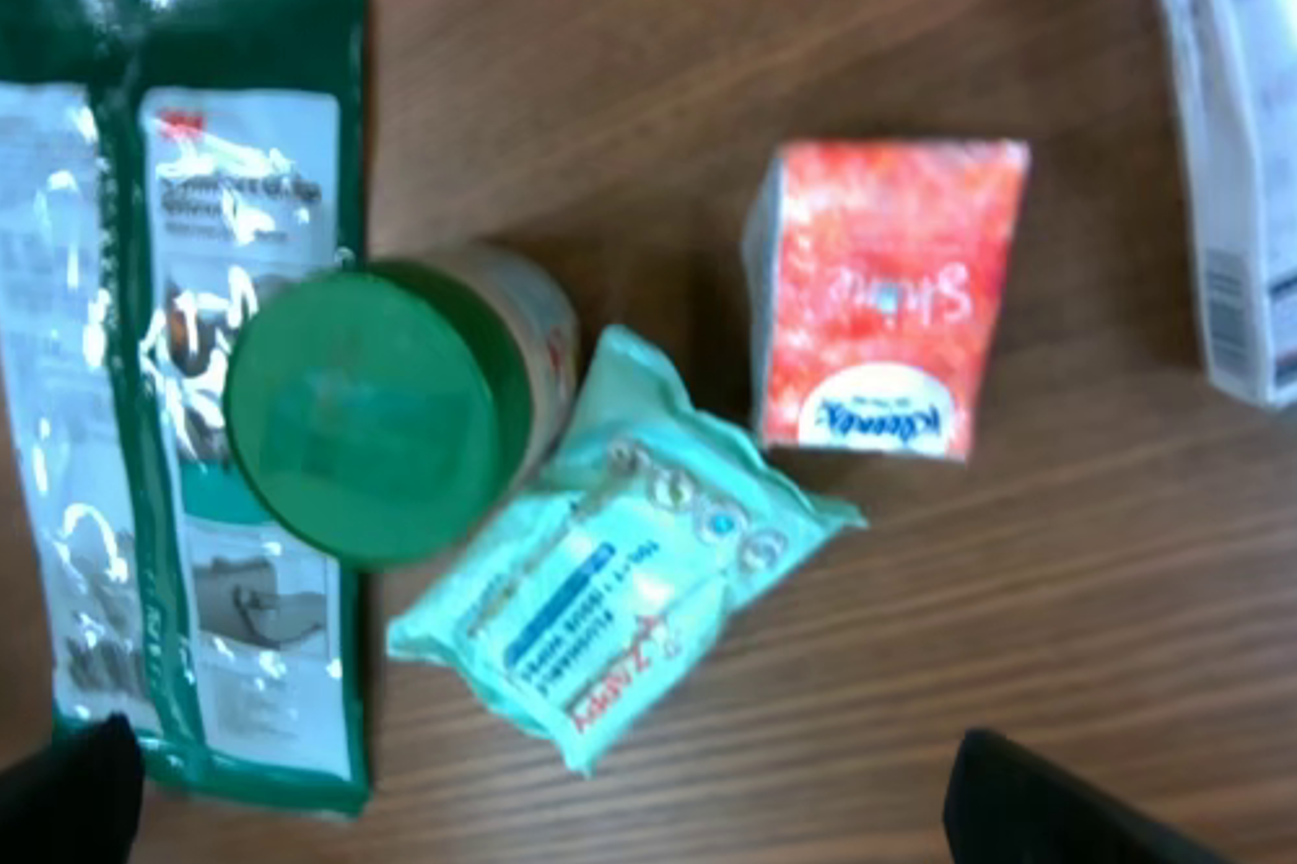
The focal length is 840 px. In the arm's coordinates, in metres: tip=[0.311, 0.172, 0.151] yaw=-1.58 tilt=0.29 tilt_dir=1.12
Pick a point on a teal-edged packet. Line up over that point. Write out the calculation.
Teal-edged packet: pixel (657, 528)
Going straight down, the gripper lands at: (679, 442)
Error right in the picture ≈ -0.004 m
Error up in the picture ≈ -0.023 m
Picture right, in the arm's axes = (cos(yaw), sin(yaw)) = (cos(-1.58), sin(-1.58)) = (-0.009, -1.000)
Picture up, in the arm's axes = (-sin(yaw), cos(yaw)) = (1.000, -0.009)
Move = error right × picture right + error up × picture up = -0.004 × (-0.009, -1.000) + (-0.023) × (1.000, -0.009) = (-0.023, 0.004) m
Target = tip + move = (0.311, 0.172) + (-0.023, 0.004) = (0.288, 0.176) m
Length of the move = √((-0.023)² + 0.004²) = 0.023 m
Lined up before moving (within 0.02 m)? 0.023 ≥ 0.02, so no
